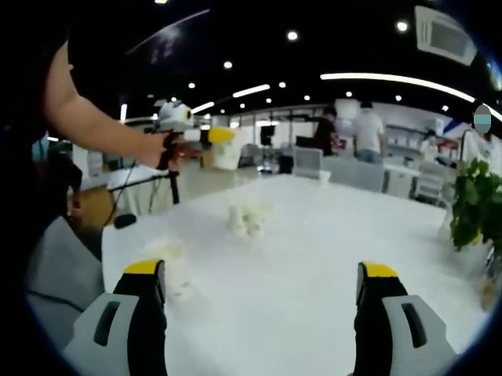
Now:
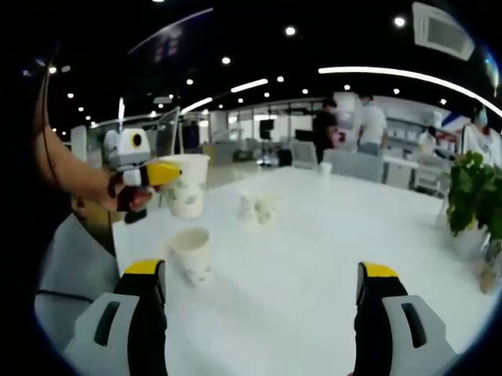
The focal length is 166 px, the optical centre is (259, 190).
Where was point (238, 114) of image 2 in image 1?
[240, 120]
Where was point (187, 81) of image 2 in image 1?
[189, 85]
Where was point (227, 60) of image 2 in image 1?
[229, 65]
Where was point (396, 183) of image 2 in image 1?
[397, 192]
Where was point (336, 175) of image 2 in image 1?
[334, 184]
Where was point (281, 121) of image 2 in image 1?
[283, 128]
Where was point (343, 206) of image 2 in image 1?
[341, 216]
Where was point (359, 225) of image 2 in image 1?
[358, 237]
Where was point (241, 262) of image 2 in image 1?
[229, 274]
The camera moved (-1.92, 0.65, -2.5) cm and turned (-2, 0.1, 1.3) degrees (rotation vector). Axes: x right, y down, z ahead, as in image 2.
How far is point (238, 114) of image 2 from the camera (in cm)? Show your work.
Match in image 1: (240, 120)
Lens distortion: too large to triangulate
Estimated depth ≈ 569.1 cm
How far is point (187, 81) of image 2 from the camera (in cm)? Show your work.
Match in image 1: (189, 85)
Lens distortion: too large to triangulate
Estimated depth ≈ 360.8 cm
